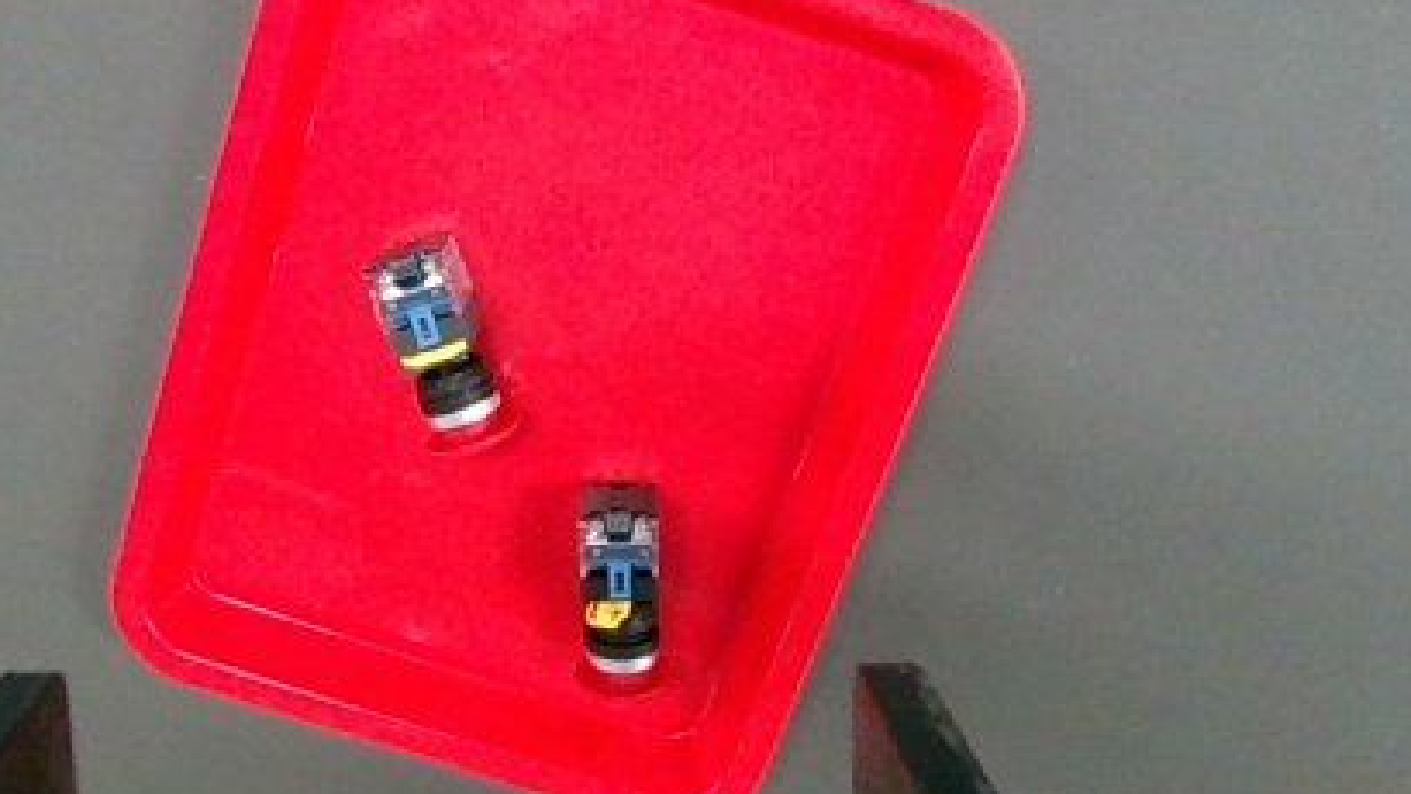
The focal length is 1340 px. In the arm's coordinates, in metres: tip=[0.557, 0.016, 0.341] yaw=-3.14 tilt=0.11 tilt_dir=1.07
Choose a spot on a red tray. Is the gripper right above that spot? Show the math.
Red tray: at (677, 132)
Where the gripper would land: (572, 249)
Gap right in the image ≈ 0.039 m
Gap up in the image ≈ 0.043 m
Image right, in the arm's axes = (cos(yaw), sin(yaw)) = (cos(-3.14), sin(-3.14)) = (-1.000, -0.002)
Image up, in the arm's axes = (-sin(yaw), cos(yaw)) = (0.002, -1.000)
Move = gap right × image right + gap up × image up = 0.039 × (-1.000, -0.002) + 0.043 × (0.002, -1.000) = (-0.039, -0.043) m
Target = tip + move = (0.557, 0.016) + (-0.039, -0.043) = (0.518, -0.027) m
Distance to move = √((-0.039)² + (-0.043)²) = 0.058 m
Lined up (within 0.02 m)? 0.058 ≥ 0.02, so no
